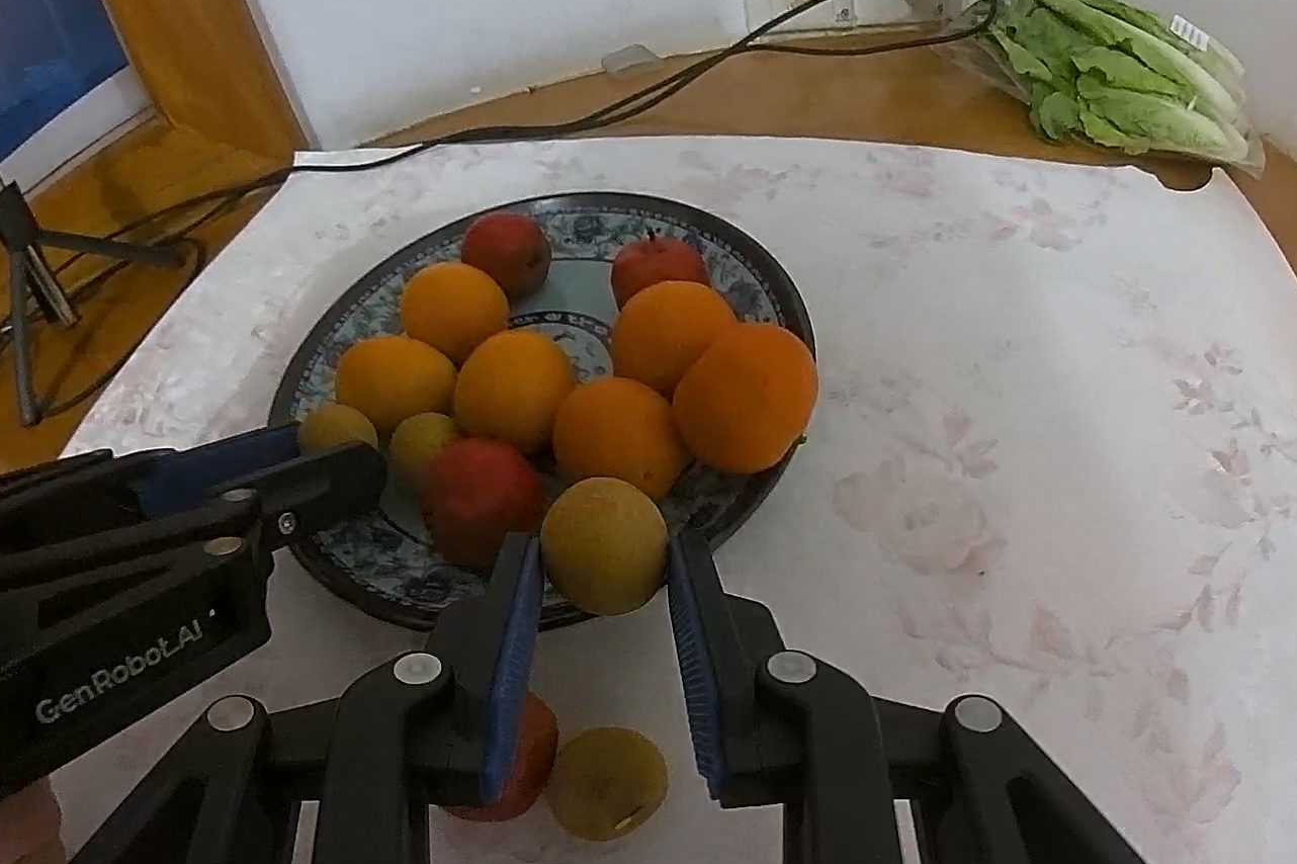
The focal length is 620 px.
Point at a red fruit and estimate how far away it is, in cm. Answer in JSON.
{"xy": [481, 494], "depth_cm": 14.1}
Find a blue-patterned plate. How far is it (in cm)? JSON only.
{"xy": [379, 562], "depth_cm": 15.7}
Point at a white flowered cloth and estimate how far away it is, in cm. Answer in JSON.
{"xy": [1093, 485], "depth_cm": 13.9}
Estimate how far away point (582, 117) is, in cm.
35.5
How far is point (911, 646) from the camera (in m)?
0.127
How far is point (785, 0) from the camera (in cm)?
37.5
